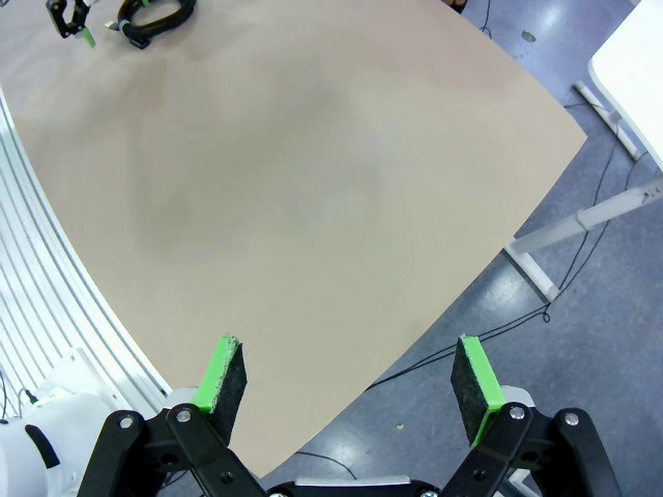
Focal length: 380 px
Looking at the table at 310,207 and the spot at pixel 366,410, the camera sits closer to the table at 310,207.
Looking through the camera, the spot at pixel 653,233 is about 134.5 centimetres away.
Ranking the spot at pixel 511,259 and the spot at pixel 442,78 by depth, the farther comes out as the spot at pixel 511,259.
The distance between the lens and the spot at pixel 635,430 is 118.3 centimetres.
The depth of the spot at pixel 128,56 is 42.3 centimetres.
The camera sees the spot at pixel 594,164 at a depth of 138.4 centimetres.
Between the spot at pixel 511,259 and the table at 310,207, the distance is 113.6 centimetres.
